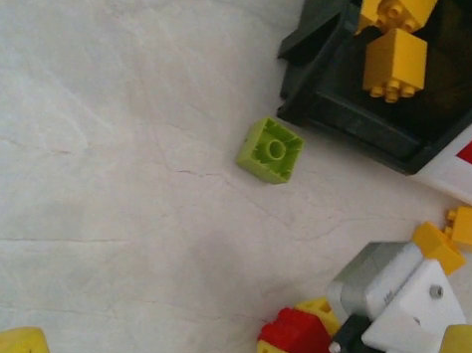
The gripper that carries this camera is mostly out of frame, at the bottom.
> For alignment with the single green brick at x=272, y=149, would you move the gripper left or right?
right
> What is the remaining forward travel for the fingers to reach the single green brick at x=272, y=149? Use cm. Digits only.
17.7
